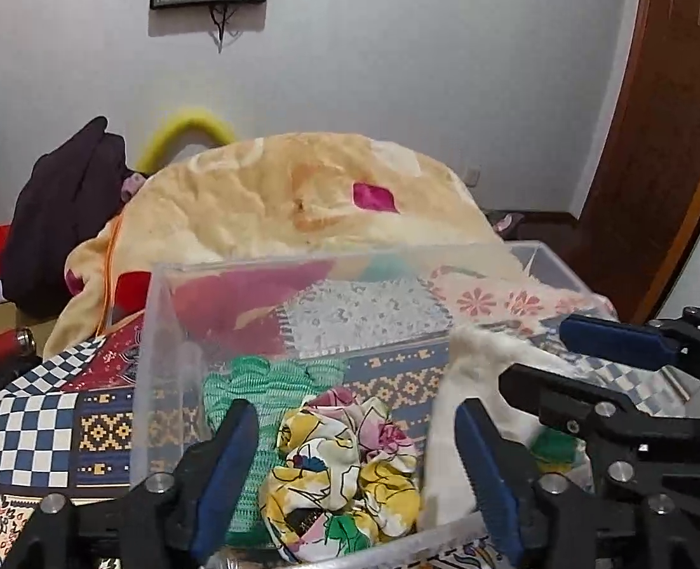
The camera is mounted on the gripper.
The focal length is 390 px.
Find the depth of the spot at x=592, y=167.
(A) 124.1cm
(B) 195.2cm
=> (B) 195.2cm
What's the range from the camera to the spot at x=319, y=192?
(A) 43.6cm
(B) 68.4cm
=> (B) 68.4cm
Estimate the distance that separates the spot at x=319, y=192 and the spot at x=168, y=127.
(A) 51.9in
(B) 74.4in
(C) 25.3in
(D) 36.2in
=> (D) 36.2in
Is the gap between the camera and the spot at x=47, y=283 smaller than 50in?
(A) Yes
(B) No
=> (A) Yes
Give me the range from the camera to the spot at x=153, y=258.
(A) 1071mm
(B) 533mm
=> (B) 533mm
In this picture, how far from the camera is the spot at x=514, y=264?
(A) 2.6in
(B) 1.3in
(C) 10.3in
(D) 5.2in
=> (C) 10.3in
